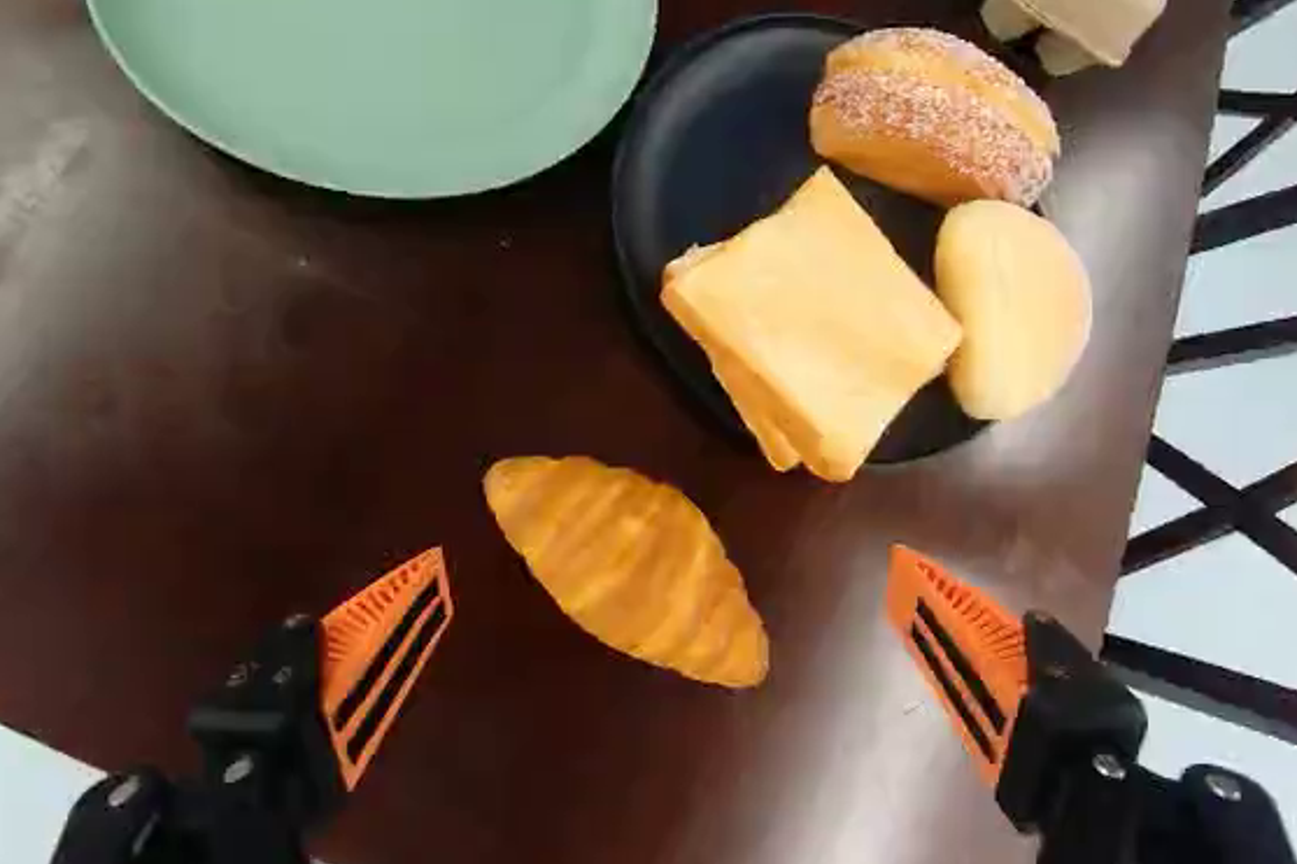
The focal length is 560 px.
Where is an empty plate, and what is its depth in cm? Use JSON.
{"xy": [366, 8], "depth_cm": 25.6}
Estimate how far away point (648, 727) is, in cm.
24.7
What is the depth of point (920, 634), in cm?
15.9
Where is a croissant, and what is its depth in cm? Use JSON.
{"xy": [632, 571], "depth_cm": 21.2}
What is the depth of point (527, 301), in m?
0.266
